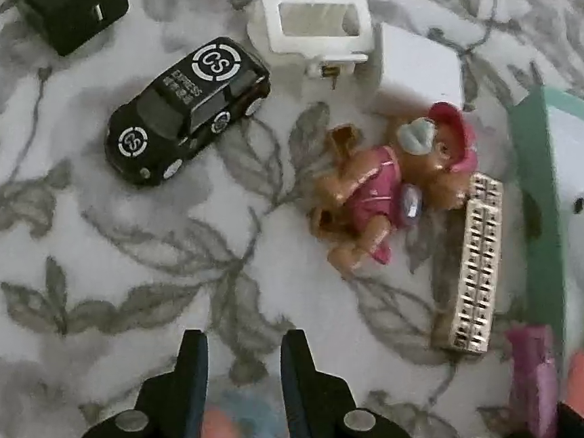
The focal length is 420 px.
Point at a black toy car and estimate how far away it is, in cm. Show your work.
Location: (217, 84)
Edges: (113, 166), (252, 57)
Size in the image = √((252 - 113)² + (166 - 57)²) = 177 px
Physical size ≈ 6.7 cm
Distance from the camera = focal length × physical size / size in the image = 420 × 6.7 / 177 = 15.9 cm
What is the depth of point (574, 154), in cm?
18.9
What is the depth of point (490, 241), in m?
0.157
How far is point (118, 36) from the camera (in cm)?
17.6
